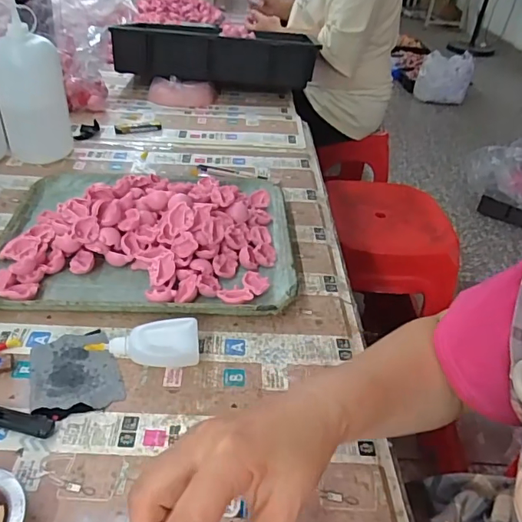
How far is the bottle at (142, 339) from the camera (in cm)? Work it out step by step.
Edges: (84, 347), (198, 338)
True size ≈ 10.7 cm
Size in pixels = √((198 − 84)² + (347 − 338)²) = 114 px
Focal length ≈ 480 px
Distance = focal length × true size ÷ size in pixels = 480 × 10.7 ÷ 114 = 45.1 cm
